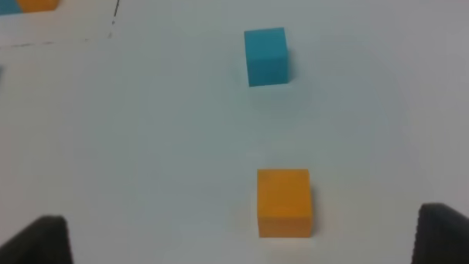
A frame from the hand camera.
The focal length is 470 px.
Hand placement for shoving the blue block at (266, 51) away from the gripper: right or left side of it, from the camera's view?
left
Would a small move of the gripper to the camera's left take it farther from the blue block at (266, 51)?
yes
